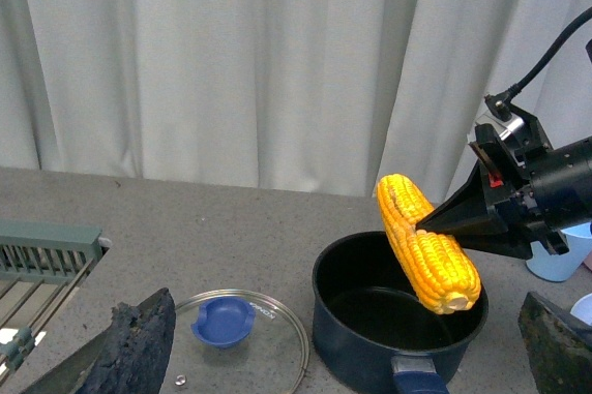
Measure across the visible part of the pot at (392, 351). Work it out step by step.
Actual span ~ 13.9 cm
Opposite edges: (315, 344), (462, 354)
Span in pixels = sqrt((462 - 315)**2 + (354 - 344)**2) = 147 px
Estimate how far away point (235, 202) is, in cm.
67.5
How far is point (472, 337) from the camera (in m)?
0.35
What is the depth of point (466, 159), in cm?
66.0
